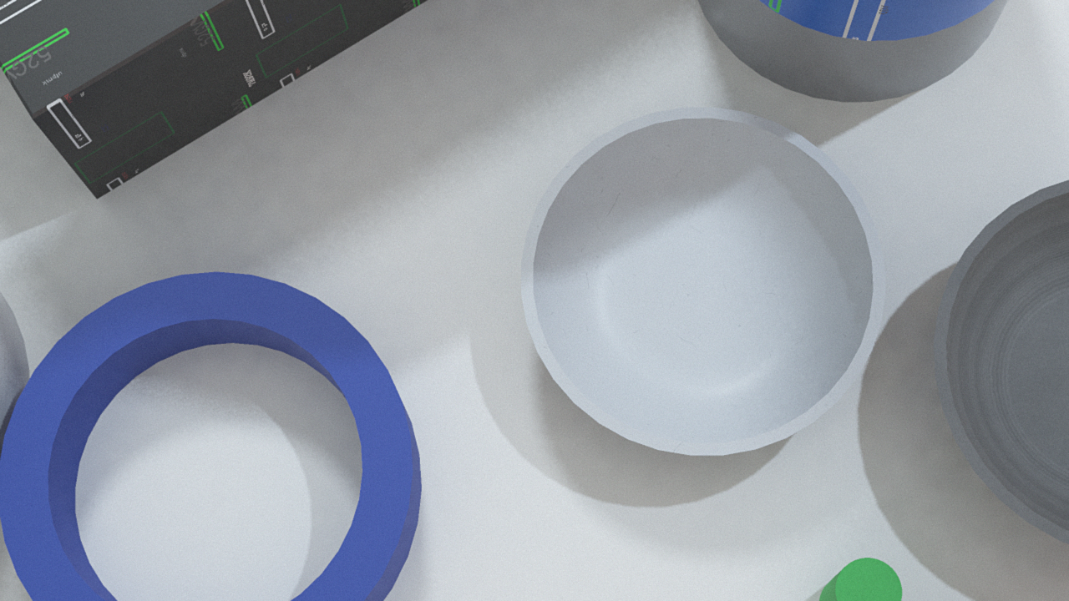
Distance, the bowl at 702,281 to pixel 519,292? Answer in a sentence.
Answer: The vector from the bowl at 702,281 to pixel 519,292 has a length of 5 cm.
Distance, pixel 497,572 to pixel 411,47? Answer in a sentence.
Answer: The vector from pixel 497,572 to pixel 411,47 has a length of 14 cm.
Distance, pixel 910,38 to pixel 274,184? Answer in a sentence.
Answer: The vector from pixel 910,38 to pixel 274,184 has a length of 17 cm.
Distance, pixel 260,51 to pixel 93,0? Answer in a sentence.
Answer: The vector from pixel 260,51 to pixel 93,0 has a length of 5 cm.
In this picture, how far from the camera is the bowl at 702,281? Answer in a sentence.
Answer: Measured from the camera, the bowl at 702,281 is 46 cm away.
Tell me how far into the scene pixel 93,0 sits, measured from the camera. Answer in a sentence.
Answer: Pixel 93,0 lies at roughly 43 cm from the camera.
For this image, is pixel 497,572 less than 25 cm away from the camera? Yes or no?
Answer: No.
Tell me the distance between the camera and pixel 260,51. Answer in a sentence.
Answer: Relative to the camera, pixel 260,51 sits at a depth of 46 cm.
